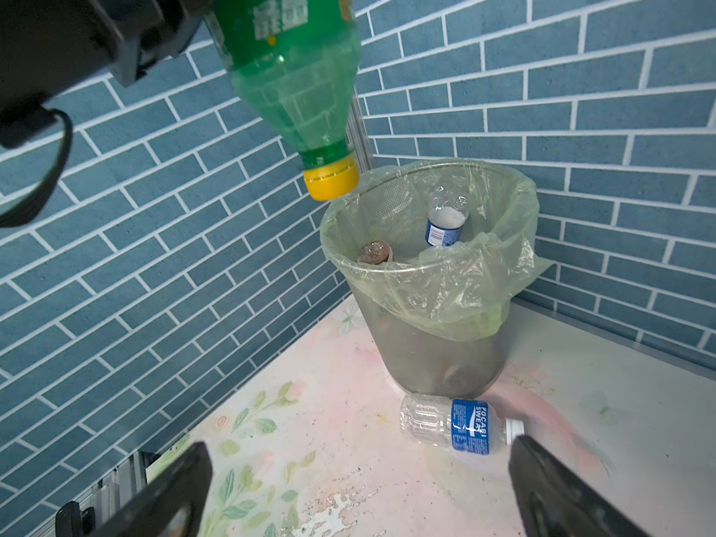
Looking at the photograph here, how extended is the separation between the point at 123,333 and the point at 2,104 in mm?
561

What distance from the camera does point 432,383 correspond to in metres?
0.47

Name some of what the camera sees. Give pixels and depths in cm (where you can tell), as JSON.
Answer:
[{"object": "pale green bag", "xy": [455, 287], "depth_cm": 29.7}, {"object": "brown bottle", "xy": [375, 253]}, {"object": "green bottle", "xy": [292, 79], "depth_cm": 13.0}, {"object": "clear blue-labelled bottle", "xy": [444, 222]}]

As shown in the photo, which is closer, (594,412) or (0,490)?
(594,412)

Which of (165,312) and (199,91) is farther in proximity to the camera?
(165,312)

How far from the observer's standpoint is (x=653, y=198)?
37.9 centimetres

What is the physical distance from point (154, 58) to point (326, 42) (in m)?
0.07

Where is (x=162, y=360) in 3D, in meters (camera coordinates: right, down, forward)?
(-0.387, 0.171, 0.590)

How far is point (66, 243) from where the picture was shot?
46.2 cm

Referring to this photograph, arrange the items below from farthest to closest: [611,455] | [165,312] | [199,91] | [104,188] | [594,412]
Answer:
[165,312] → [199,91] → [104,188] → [594,412] → [611,455]

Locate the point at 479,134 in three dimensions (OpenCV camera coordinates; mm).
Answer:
(203, -206, 513)

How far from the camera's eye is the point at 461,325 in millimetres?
363

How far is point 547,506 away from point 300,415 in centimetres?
54.6

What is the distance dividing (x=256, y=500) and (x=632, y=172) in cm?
68.2

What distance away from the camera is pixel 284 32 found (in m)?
0.12

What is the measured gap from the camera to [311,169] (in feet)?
0.53

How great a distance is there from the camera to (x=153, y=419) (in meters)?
0.61

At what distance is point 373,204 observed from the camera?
528 millimetres
